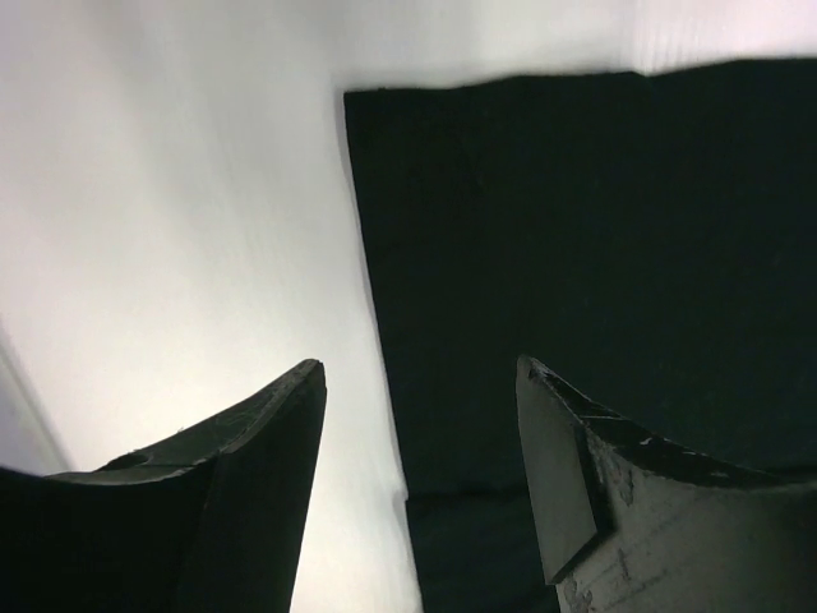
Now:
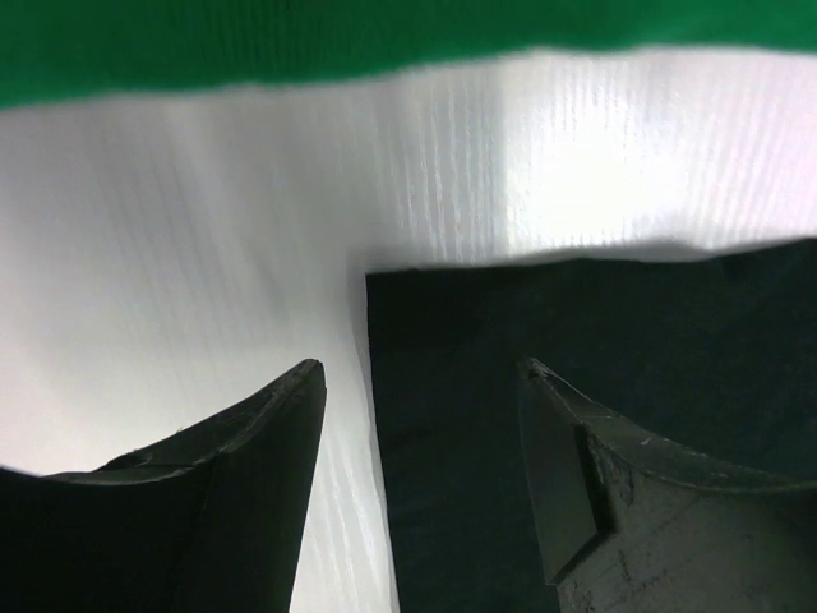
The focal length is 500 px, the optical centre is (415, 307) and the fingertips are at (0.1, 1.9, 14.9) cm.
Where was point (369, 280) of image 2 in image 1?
[346, 100]
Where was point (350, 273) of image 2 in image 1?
[333, 94]
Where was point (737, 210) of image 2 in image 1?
[669, 32]
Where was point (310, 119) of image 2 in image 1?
out of view
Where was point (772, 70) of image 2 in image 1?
out of view
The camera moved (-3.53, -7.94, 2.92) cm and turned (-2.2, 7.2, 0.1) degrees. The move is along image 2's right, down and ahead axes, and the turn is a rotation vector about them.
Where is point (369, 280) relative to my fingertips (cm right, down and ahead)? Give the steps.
Same point in image 1: (346, 100)
Lens distortion: small
Corrected for the turn = (346, 100) rotated by (2.2, -7.2, -0.1) degrees = (278, 72)
Parallax in y = 72 - 280 = -208 px
Pixels from centre = 72 - 307 = -235 px
Depth = (focal length * move down - pixels from centre * move ahead) / parallax = (500 * (-7.94) - (-235) * 2.92) / (-208) = (-3970 - (-686.2)) / (-208) = -3283.8 / (-208) = 15.8 cm
Right of the camera = (x - centre x) * depth / focal length = (369 - 415) * 15.8 / 500 = -1.5 cm
Down from the camera = (y - centre y) * depth / focal length = (280 - 307) * 15.8 / 500 = -0.9 cm
Offset = (right, down, depth) - fingertips = (-1.5, -0.9, 15.8) - (0.1, 1.9, 14.9) = (-1.6, -2.8, 0.9) cm
Between the fingers? no
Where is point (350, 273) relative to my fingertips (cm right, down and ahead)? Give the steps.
Same point in image 1: (333, 94)
Lens distortion: small
Corrected for the turn = (333, 94) rotated by (2.2, -7.2, -0.1) degrees = (264, 64)
Parallax in y = 64 - 273 = -209 px
Pixels from centre = 64 - 307 = -243 px
Depth = (focal length * move down - pixels from centre * move ahead) / parallax = (500 * (-7.94) - (-243) * 2.92) / (-209) = (-3970 - (-709.56)) / (-209) = -3260.44 / (-209) = 15.6 cm
Right of the camera = (x - centre x) * depth / focal length = (350 - 415) * 15.6 / 500 = -2.0 cm
Down from the camera = (y - centre y) * depth / focal length = (273 - 307) * 15.6 / 500 = -1.1 cm
Offset = (right, down, depth) - fingertips = (-2.0, -1.1, 15.6) - (0.1, 1.9, 14.9) = (-2.1, -3.0, 0.7) cm
Between the fingers? no
